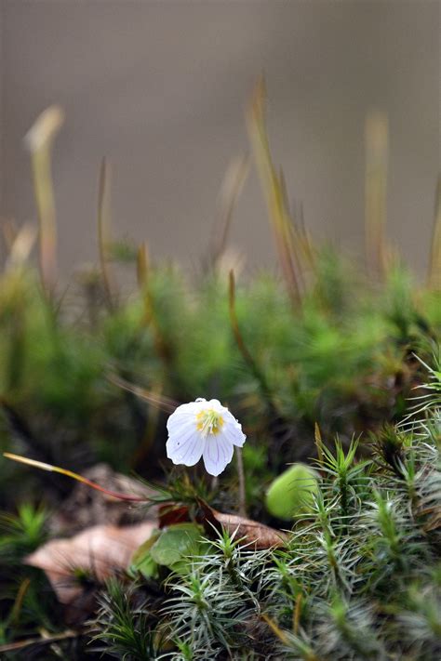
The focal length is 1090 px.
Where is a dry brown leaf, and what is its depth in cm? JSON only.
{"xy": [88, 556], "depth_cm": 25.6}
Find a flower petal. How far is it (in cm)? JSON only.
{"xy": [185, 447], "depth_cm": 23.7}
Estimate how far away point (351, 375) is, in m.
0.29
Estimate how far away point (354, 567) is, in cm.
20.5
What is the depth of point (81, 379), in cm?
32.5
